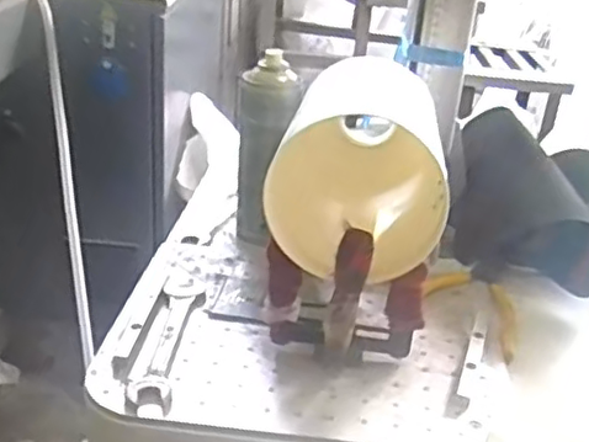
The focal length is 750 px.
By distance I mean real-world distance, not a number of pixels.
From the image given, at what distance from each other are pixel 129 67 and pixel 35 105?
0.208 meters

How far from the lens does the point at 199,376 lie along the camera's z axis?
1.993ft

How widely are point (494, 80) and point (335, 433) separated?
1.759 metres

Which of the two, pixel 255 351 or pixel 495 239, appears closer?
pixel 255 351

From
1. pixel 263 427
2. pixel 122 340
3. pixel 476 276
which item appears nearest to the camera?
pixel 263 427

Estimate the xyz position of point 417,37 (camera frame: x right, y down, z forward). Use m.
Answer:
(0.127, -0.190, 0.776)

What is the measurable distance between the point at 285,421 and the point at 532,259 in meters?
0.369

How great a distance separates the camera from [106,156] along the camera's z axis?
1397 millimetres

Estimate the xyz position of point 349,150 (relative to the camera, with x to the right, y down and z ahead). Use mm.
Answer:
(56, -71, 757)

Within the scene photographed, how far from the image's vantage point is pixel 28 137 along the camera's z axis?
1.464 metres

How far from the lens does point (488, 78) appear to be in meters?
2.129

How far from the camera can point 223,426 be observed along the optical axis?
0.563m

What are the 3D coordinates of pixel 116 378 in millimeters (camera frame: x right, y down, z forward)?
(-140, 125, 600)

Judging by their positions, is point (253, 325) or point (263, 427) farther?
point (253, 325)

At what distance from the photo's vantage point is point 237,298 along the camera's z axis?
0.718 m

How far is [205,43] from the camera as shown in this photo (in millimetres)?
1789

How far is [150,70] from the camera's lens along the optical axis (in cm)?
138.1

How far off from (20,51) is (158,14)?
0.234 metres

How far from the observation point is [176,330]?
2.166ft

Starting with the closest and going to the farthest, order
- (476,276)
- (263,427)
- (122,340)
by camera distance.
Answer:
(263,427)
(122,340)
(476,276)

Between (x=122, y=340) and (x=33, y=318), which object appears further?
(x=33, y=318)

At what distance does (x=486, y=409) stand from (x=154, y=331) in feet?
0.943

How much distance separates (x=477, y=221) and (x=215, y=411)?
1.329ft
